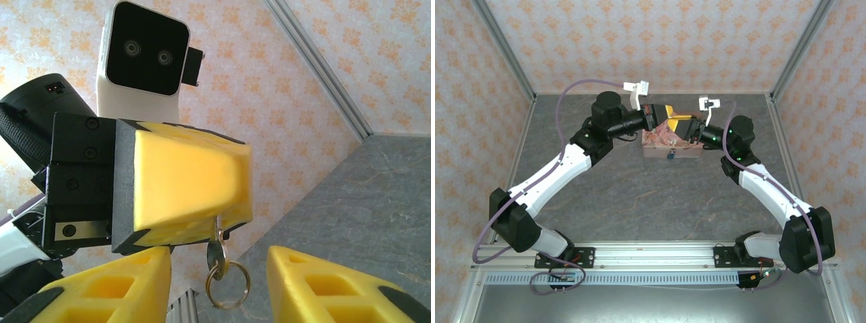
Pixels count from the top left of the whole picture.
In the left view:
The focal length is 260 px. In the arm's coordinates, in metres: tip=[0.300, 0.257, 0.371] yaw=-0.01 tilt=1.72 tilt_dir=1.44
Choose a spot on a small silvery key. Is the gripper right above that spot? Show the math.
Small silvery key: at (216, 251)
Where the gripper would land: (219, 258)
Gap right in the picture ≈ -0.004 m
Gap up in the picture ≈ 0.013 m
Picture right, in the arm's axes = (cos(yaw), sin(yaw)) = (cos(-0.01), sin(-0.01)) = (1.000, -0.010)
Picture up, in the arm's axes = (-sin(yaw), cos(yaw)) = (0.010, 1.000)
Move = gap right × picture right + gap up × picture up = -0.004 × (1.000, -0.010) + 0.013 × (0.010, 1.000) = (-0.004, 0.013) m
Target = tip + move = (0.300, 0.257) + (-0.004, 0.013) = (0.296, 0.270) m
Length of the move = √((-0.004)² + 0.013²) = 0.014 m
Lined up (within 0.02 m)? 0.014 < 0.02, so yes
